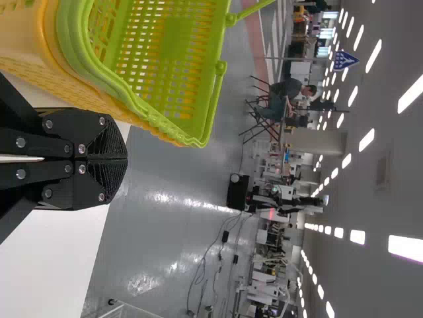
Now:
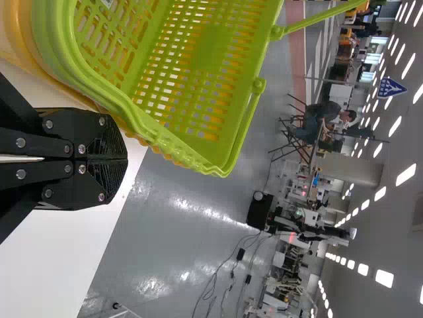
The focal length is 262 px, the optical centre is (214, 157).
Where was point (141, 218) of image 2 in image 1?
[124, 214]
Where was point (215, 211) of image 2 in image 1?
[195, 198]
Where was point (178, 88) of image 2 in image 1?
[150, 77]
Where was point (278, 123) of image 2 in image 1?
[245, 105]
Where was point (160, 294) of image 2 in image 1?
[153, 285]
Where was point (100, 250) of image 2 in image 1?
[97, 236]
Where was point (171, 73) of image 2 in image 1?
[142, 64]
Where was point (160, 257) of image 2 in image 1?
[148, 249]
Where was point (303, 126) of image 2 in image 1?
[269, 106]
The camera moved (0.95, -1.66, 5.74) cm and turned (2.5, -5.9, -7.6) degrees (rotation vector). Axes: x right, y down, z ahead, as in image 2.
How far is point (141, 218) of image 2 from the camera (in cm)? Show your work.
Same point in image 1: (124, 214)
Lens distortion: small
Without the rotation = (124, 214) rotated by (-2.5, 5.9, 7.6) degrees = (145, 214)
Parallax in x = 145 - 141 = 4 px, too small to triangulate
Depth by eye ≈ 174.5 cm
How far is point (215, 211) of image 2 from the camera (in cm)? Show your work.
Same point in image 1: (195, 198)
Lens distortion: small
Without the rotation = (195, 198) rotated by (-2.5, 5.9, 7.6) degrees = (216, 209)
Parallax in y = 209 - 211 = -2 px, too small to triangulate
Depth by eye ≈ 293.7 cm
